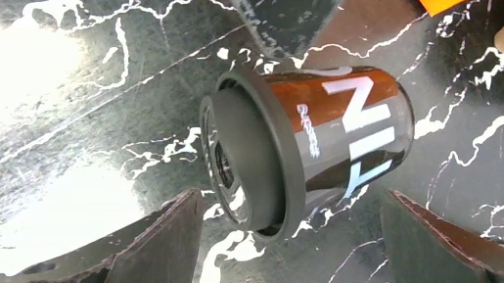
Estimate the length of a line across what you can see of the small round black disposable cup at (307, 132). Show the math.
Physical size ≈ 7.1 cm
Endpoints: (307, 71), (308, 215)
Apparent size = √((308 - 307)² + (215 - 71)²) = 144 px
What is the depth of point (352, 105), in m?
0.186
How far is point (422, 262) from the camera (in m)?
0.101
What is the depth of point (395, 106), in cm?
20.2
